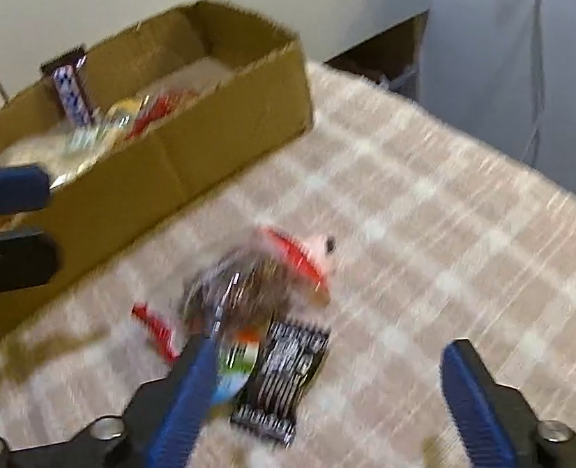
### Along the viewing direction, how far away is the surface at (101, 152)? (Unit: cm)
Approximately 24.9cm

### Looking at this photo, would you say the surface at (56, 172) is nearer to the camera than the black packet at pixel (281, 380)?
Nope

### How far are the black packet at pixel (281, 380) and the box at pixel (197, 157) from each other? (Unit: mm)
Approximately 131mm

